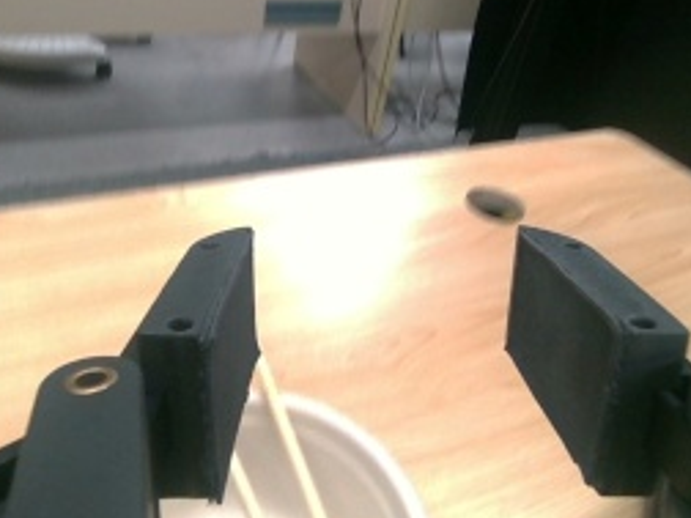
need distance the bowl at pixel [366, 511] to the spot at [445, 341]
0.146 meters.
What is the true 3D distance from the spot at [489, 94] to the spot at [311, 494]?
1.429 meters.
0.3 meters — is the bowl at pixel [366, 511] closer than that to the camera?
Yes.
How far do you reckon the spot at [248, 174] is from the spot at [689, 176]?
1.097 meters.
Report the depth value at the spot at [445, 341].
0.362 meters.
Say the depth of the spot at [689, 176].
0.604 meters.
